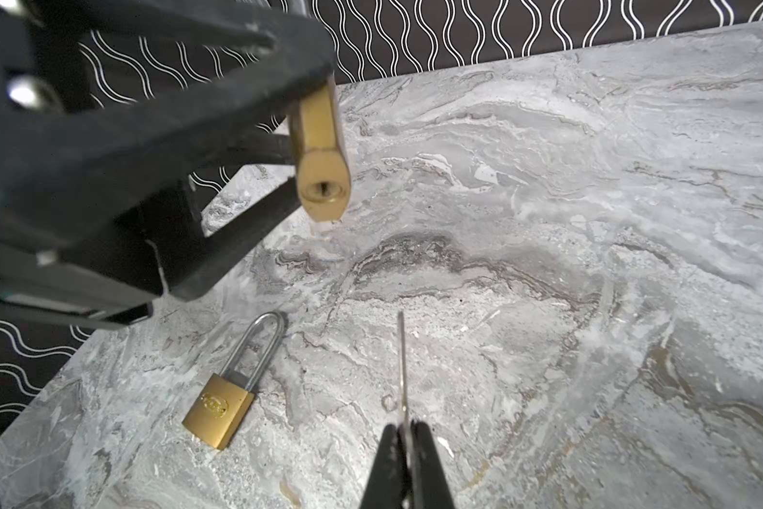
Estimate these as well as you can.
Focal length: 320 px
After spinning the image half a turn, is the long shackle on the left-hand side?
No
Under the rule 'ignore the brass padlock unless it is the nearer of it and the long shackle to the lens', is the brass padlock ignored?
No
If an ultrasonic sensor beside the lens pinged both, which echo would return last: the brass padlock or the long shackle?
The long shackle
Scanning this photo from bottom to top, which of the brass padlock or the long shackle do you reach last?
The brass padlock
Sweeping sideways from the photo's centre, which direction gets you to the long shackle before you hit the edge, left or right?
Left
